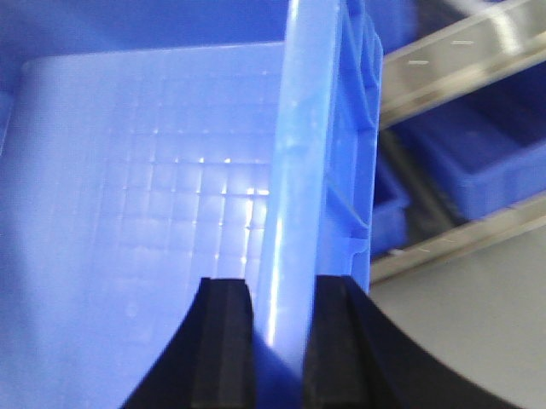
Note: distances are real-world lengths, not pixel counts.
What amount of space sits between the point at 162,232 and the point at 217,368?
234mm

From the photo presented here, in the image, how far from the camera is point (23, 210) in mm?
346

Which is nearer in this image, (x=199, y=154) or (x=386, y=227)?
(x=199, y=154)

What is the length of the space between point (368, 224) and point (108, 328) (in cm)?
19.9

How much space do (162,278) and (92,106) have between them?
15.7 centimetres

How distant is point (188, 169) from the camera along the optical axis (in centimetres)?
30.3

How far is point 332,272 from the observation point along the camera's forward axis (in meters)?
0.15

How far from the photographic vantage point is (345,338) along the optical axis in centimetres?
9.0

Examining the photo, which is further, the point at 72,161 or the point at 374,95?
the point at 72,161

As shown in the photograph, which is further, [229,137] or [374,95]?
[229,137]

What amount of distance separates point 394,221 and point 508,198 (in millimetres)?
274

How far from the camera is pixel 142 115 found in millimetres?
330

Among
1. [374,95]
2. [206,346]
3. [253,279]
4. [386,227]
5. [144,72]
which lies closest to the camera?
[206,346]

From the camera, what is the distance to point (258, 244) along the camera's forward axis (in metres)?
0.29

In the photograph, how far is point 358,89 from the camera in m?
0.19

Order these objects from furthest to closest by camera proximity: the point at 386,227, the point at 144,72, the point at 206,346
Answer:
the point at 386,227, the point at 144,72, the point at 206,346

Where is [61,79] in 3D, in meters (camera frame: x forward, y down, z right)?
(0.366, -0.096, -0.175)

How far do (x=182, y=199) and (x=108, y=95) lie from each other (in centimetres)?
11.7

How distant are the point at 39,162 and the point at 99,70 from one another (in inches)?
3.61

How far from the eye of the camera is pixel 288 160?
11.6 centimetres

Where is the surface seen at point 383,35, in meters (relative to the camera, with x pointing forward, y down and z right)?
(0.486, -0.181, 0.138)

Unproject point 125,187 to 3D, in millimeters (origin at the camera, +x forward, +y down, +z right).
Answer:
(320, -2, -106)

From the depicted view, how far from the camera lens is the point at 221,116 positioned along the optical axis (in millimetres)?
313
